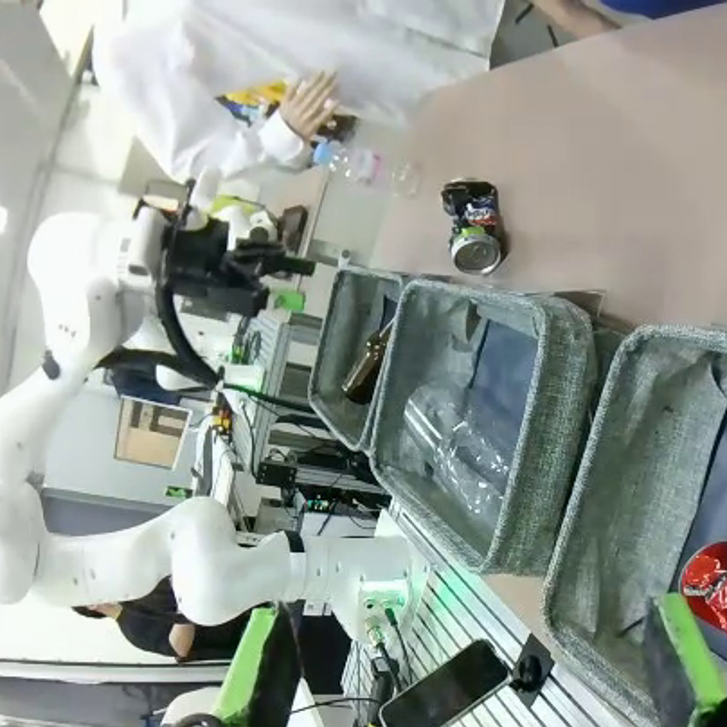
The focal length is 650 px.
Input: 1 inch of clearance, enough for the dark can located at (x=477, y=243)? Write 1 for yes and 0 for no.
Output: 0
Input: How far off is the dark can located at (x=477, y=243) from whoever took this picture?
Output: ~705 millimetres
